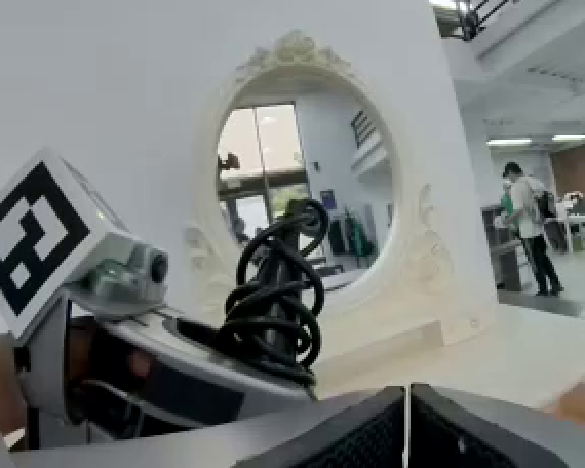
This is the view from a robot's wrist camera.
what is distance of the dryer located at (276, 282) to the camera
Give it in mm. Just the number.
183
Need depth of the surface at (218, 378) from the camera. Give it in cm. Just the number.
13.1
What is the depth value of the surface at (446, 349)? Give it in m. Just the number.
0.624
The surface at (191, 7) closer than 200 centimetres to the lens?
yes
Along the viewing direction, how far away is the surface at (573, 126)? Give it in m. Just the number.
3.459
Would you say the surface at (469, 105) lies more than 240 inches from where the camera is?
no
